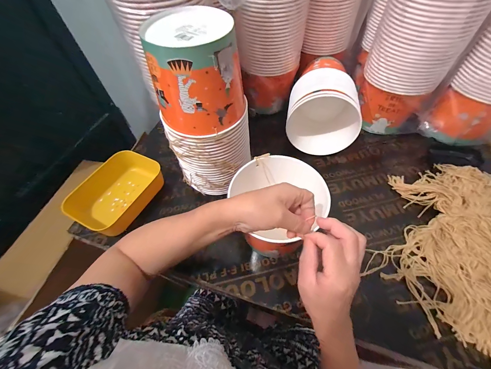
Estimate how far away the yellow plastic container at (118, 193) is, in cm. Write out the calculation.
Endpoints: (145, 157), (83, 226)
Physical size: about 22.3 cm
Size in the image = sqrt((145 - 83)^2 + (226 - 157)^2) = 93 px
Focal length: about 220 px
Distance from the camera = focal length * physical size / size in the image = 220 * 22.3 / 93 = 52.8 cm
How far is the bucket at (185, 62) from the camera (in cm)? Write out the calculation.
Endpoints: (192, 5), (192, 135)
Physical size: about 21.3 cm
Size in the image = 135 - 5 = 130 px
Distance from the camera = focal length * physical size / size in the image = 220 * 21.3 / 130 = 36.0 cm
